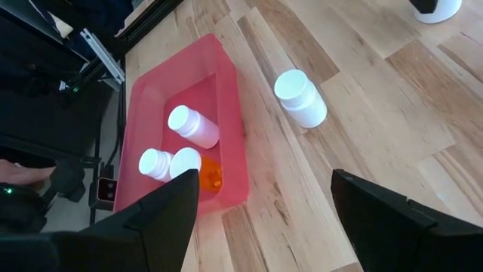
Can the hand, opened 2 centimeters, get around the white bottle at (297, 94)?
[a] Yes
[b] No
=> [b] No
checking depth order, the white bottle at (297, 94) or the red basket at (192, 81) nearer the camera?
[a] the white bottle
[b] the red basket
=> [a] the white bottle
